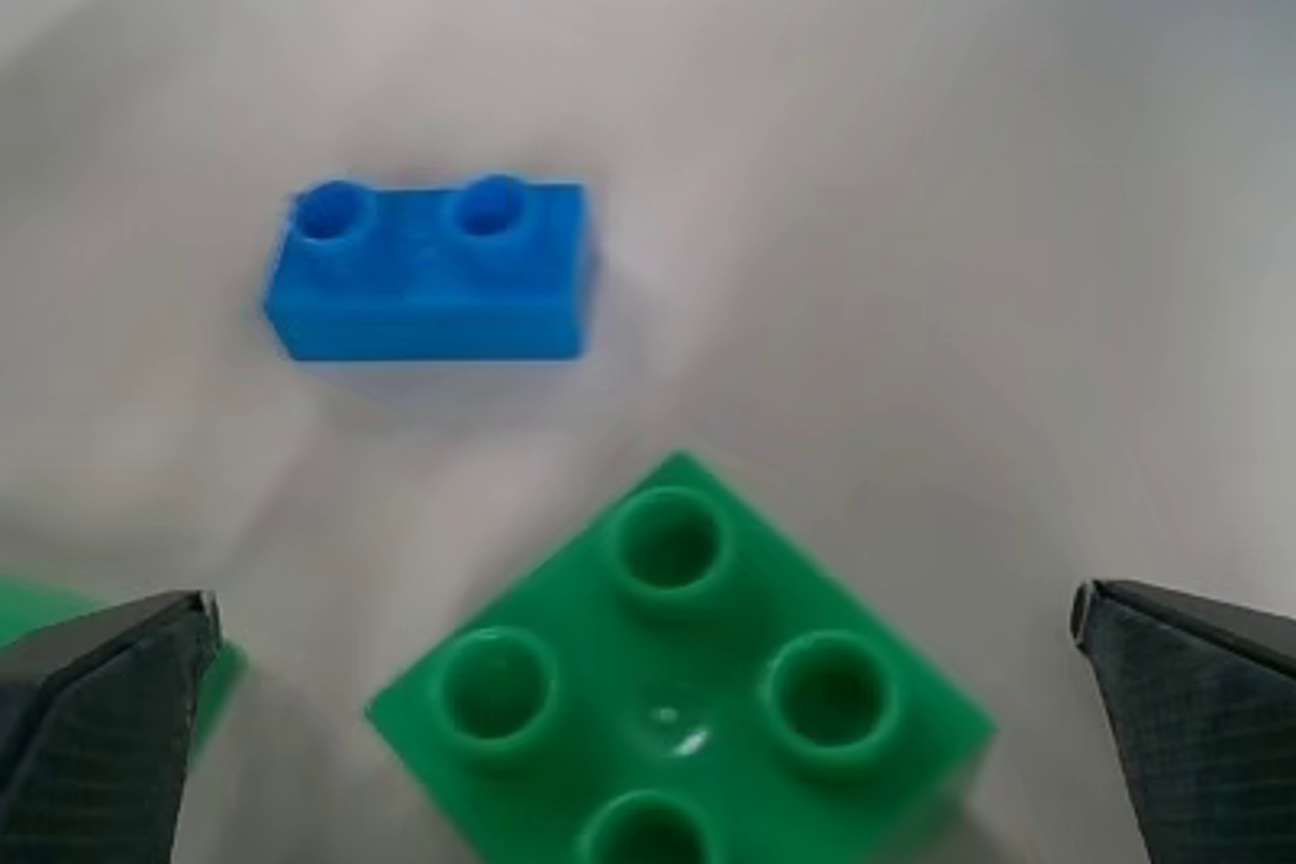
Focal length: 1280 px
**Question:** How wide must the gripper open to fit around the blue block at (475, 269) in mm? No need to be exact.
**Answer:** 16 mm

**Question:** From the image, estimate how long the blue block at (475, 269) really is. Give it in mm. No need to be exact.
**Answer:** 31 mm

